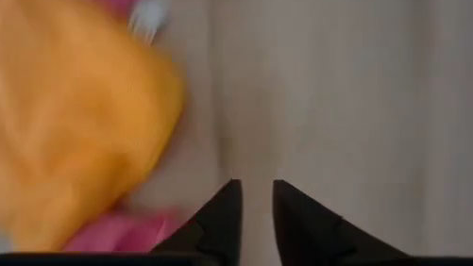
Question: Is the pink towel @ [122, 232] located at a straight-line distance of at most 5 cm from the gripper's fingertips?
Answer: No.

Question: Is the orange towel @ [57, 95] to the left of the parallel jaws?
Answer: Yes.

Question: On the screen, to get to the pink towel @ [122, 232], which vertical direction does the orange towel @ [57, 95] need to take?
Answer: down

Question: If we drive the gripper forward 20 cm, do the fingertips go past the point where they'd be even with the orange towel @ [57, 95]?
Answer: Yes.

